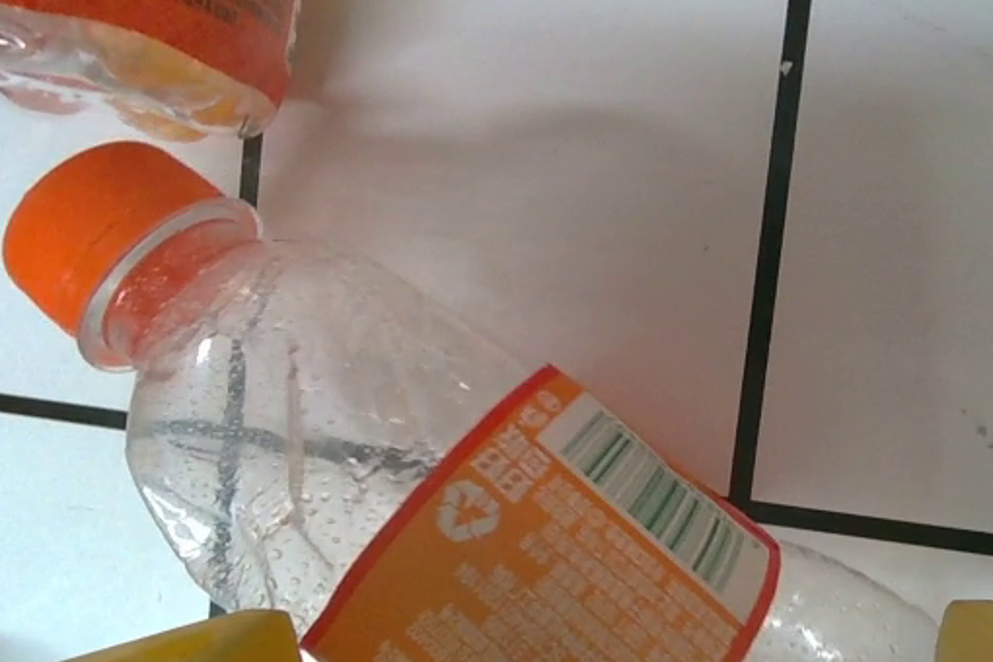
**Question:** To push the orange cap at <104, 219> closer to the white tiles at <990, 238>, which way in the camera image should the gripper shove it, right or left?
**Answer:** Right.

**Question:** Should I advise someone starting from the orange cap at <104, 219> to search to the right in the image for the white tiles at <990, 238>?
**Answer:** Yes.

